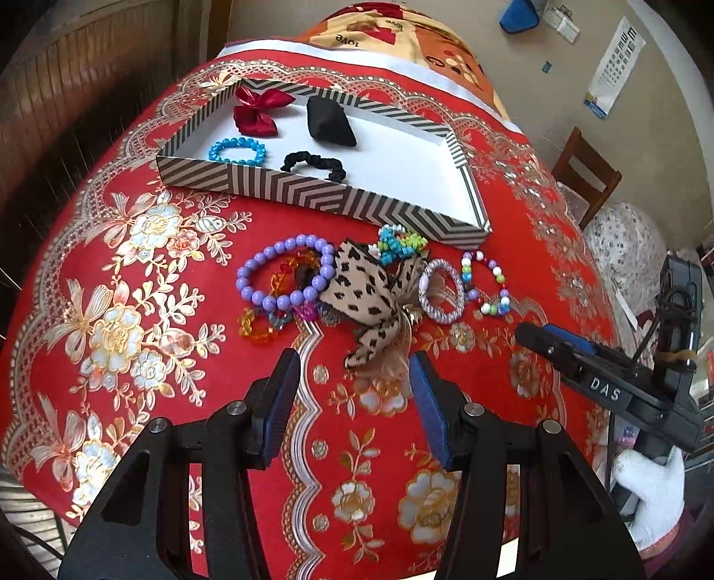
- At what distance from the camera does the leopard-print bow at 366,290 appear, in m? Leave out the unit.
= 0.173
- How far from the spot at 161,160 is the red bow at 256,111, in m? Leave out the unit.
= 0.149
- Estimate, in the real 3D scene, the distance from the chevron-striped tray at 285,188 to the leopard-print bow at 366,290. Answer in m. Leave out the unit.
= 0.117
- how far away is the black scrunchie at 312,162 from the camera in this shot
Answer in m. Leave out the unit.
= 0.265
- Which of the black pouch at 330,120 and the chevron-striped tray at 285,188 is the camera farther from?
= black pouch
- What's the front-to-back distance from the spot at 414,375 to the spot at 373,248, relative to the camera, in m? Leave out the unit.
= 0.116
